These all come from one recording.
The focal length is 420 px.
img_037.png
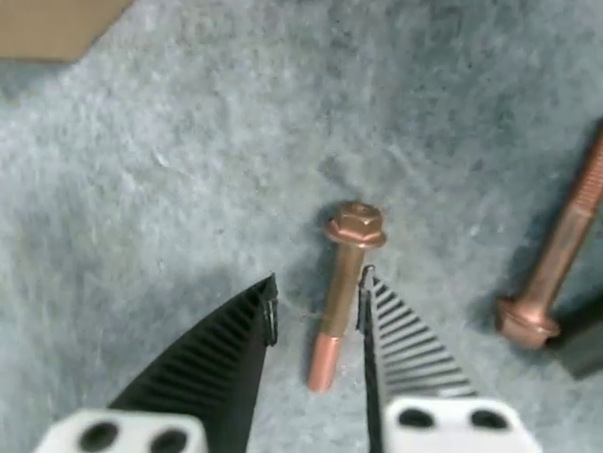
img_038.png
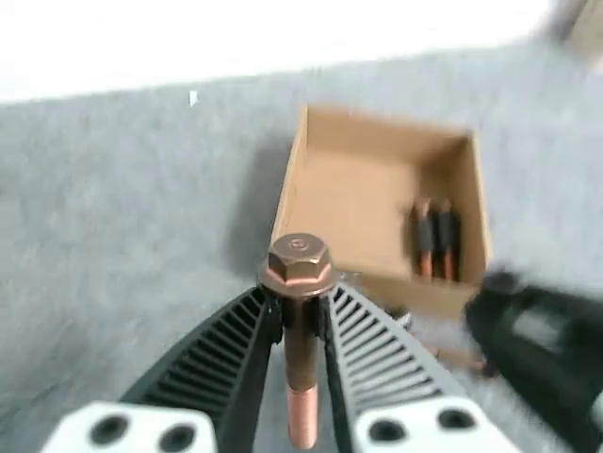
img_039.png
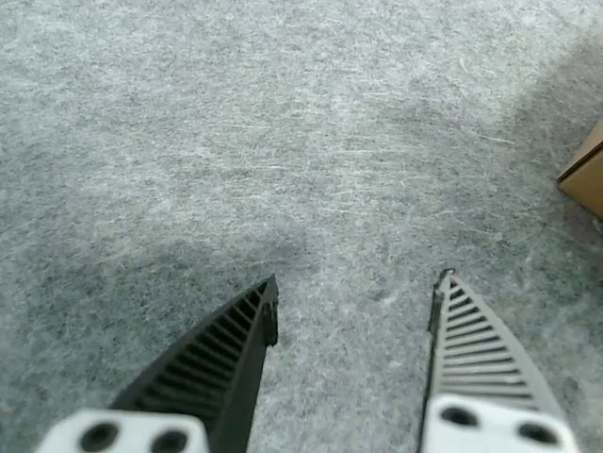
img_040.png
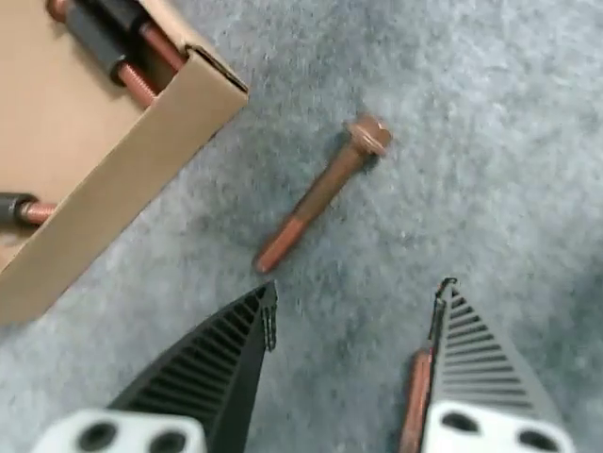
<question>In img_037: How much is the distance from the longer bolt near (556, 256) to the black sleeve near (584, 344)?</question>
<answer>Around 3.1 centimetres</answer>
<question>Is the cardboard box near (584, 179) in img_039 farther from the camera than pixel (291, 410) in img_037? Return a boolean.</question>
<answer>True</answer>
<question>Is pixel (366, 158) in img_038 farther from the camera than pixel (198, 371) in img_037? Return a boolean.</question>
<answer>True</answer>
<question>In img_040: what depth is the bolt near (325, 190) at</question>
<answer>Around 16.6 centimetres</answer>
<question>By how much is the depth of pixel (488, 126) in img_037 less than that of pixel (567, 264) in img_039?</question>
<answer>7.3 centimetres</answer>
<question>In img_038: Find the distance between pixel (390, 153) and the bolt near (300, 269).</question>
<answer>Around 29.6 centimetres</answer>
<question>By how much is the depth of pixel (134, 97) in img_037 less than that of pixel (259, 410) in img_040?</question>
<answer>3.9 centimetres</answer>
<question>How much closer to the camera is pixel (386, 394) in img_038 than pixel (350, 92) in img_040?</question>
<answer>8.8 centimetres</answer>
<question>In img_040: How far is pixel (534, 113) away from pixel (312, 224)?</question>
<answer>Around 9.1 centimetres</answer>
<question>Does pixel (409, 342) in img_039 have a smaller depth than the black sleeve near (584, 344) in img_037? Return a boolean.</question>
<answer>False</answer>
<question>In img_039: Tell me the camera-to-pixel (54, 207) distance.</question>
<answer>Around 18.5 centimetres</answer>
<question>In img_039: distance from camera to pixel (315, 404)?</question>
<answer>Around 16.0 centimetres</answer>
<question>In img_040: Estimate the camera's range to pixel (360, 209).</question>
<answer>Around 17.0 centimetres</answer>
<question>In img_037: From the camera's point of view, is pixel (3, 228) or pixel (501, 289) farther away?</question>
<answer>Pixel (3, 228)</answer>
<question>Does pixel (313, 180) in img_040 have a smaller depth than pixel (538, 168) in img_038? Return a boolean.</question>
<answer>True</answer>
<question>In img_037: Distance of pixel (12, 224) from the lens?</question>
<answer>Around 16.6 centimetres</answer>
